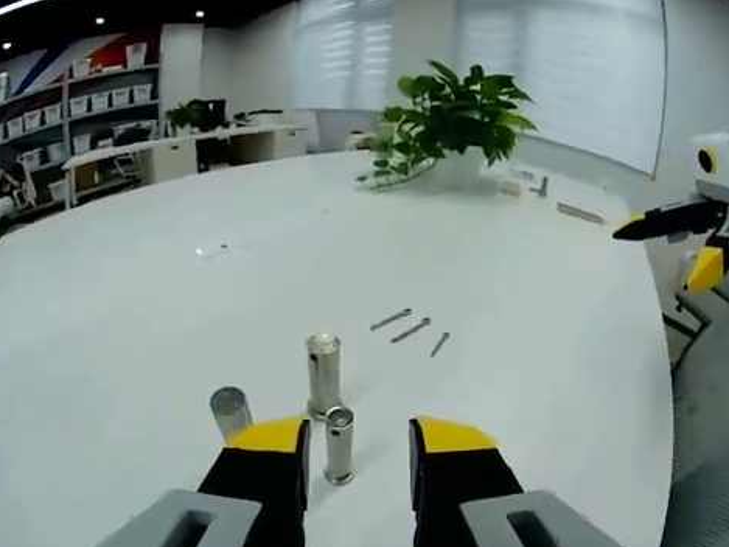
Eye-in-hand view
Question: Depth estimate for the spot at pixel x=543, y=120, please. Tell me briefly.
Answer: The depth is 2.00 meters.

Question: Depth estimate for the spot at pixel x=376, y=213, please. Tell me briefly.
Answer: The depth is 0.62 meters.

Question: Depth estimate for the spot at pixel x=210, y=451, please. Tell me briefly.
Answer: The depth is 0.17 meters.

